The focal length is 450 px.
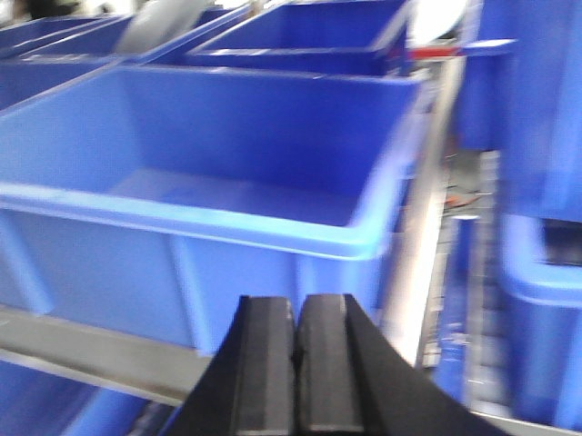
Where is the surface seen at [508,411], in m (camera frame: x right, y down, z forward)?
(0.176, 0.169, 0.367)

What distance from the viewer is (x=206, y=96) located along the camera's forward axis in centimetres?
65.8

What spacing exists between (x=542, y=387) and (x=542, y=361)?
28 mm

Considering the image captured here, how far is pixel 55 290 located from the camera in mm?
444

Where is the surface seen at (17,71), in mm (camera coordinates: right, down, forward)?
(-468, -226, 784)

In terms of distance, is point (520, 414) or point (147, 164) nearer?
point (520, 414)

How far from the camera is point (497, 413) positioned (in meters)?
0.37

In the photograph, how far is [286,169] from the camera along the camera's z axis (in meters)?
0.68

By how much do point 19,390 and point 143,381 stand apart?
0.62 m

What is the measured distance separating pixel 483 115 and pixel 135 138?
1.791 feet

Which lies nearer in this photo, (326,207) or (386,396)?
(386,396)

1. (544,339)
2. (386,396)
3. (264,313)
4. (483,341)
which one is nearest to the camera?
(386,396)

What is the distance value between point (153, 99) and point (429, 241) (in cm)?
45.1

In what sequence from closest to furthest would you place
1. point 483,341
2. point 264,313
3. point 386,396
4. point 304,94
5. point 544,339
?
point 386,396, point 264,313, point 544,339, point 483,341, point 304,94

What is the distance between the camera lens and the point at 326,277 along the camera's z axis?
1.074 ft

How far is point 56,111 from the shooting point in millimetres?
590

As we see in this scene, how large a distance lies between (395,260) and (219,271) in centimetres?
21.0

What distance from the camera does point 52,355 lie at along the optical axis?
20.19 inches

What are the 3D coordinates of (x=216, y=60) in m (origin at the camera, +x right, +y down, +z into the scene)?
(-0.117, -0.226, 0.721)

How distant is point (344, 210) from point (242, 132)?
0.19m

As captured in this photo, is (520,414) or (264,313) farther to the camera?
(520,414)

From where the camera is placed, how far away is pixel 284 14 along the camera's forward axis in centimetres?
103.4

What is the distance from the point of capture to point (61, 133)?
0.60 metres
